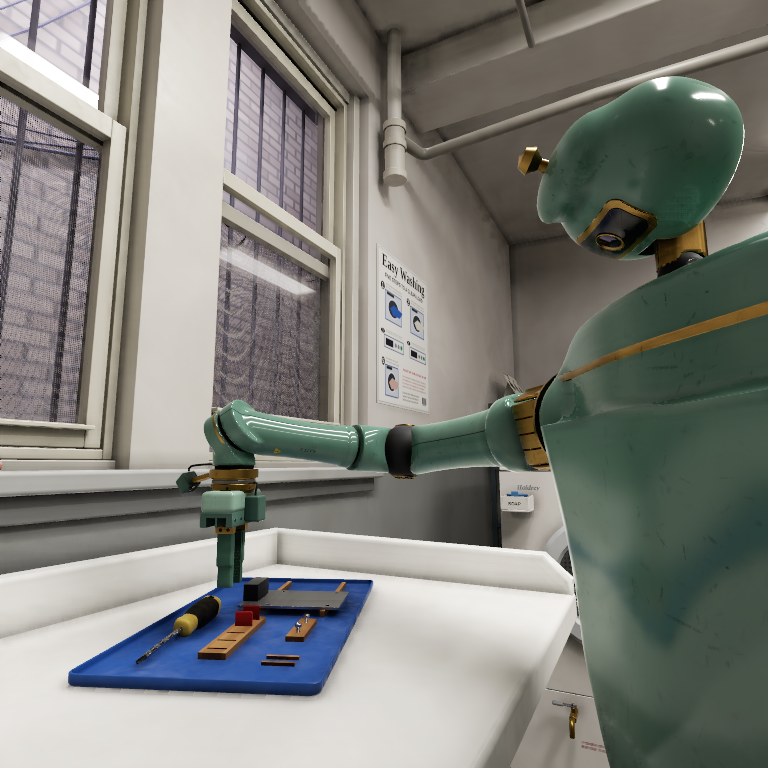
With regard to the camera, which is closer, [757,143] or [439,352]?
[439,352]

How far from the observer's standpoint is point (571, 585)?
0.935 meters

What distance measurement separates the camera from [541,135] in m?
2.782

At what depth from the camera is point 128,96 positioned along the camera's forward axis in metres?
1.123

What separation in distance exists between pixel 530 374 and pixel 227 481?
3.508m

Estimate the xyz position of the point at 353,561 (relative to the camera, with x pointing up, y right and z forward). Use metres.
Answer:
(-0.394, -0.068, 1.134)

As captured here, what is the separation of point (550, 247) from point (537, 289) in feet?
1.133

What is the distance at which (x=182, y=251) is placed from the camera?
1.146 m

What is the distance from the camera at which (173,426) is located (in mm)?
1090

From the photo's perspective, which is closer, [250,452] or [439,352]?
[250,452]

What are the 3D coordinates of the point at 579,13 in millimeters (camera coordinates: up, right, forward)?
(1371, 723, 1893)

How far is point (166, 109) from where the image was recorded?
113.5 centimetres

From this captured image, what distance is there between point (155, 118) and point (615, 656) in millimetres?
1256

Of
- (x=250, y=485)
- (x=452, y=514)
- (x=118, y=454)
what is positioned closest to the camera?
(x=250, y=485)

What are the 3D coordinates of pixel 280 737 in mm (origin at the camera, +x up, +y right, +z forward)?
(-308, -90, 446)

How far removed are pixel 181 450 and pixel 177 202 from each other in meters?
0.551

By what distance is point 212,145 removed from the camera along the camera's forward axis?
1255 millimetres

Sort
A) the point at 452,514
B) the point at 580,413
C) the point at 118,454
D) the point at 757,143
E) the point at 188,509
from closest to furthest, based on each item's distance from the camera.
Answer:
the point at 580,413
the point at 118,454
the point at 188,509
the point at 452,514
the point at 757,143

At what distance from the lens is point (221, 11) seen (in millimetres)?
1319

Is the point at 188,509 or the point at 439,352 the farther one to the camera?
the point at 439,352

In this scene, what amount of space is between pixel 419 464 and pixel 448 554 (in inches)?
12.62

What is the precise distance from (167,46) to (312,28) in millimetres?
741

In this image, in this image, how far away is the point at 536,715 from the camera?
5.659 ft
